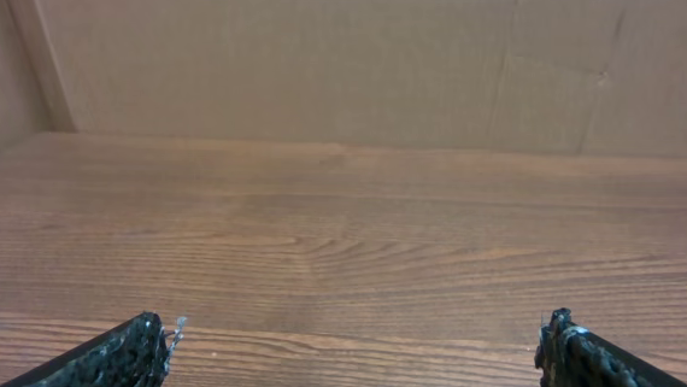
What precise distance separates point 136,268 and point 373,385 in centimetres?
24.6

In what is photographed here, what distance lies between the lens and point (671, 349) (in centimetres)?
28.2

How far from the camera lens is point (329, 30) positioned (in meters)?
0.550

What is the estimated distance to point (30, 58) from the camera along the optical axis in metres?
0.615

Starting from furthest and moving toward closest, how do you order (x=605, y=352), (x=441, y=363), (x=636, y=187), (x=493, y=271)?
1. (x=636, y=187)
2. (x=493, y=271)
3. (x=441, y=363)
4. (x=605, y=352)

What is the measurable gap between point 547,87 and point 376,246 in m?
0.372

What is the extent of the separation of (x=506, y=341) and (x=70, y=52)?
70.1 cm

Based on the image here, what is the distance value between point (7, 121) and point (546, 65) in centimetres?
81.9

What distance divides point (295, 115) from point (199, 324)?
0.381m

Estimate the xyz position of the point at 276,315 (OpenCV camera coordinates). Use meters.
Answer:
(-0.054, 0.099, 0.319)

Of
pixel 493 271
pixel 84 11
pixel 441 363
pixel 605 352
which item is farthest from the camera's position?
pixel 84 11

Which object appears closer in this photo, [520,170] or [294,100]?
[520,170]

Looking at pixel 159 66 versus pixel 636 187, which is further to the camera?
pixel 159 66

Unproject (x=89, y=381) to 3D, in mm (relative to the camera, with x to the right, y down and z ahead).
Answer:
(-46, 34, 72)

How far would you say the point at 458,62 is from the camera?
21.78 inches

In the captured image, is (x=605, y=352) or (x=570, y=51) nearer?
(x=605, y=352)

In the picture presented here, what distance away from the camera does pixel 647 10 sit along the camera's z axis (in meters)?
0.497

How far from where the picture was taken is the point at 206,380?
0.884 ft

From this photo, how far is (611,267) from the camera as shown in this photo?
0.363 meters

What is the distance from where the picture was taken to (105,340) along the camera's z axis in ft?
0.257

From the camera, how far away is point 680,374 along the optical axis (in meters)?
0.263

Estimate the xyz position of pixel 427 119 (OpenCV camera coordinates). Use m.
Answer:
(0.129, -0.113, 0.598)

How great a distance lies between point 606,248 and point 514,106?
10.44 inches
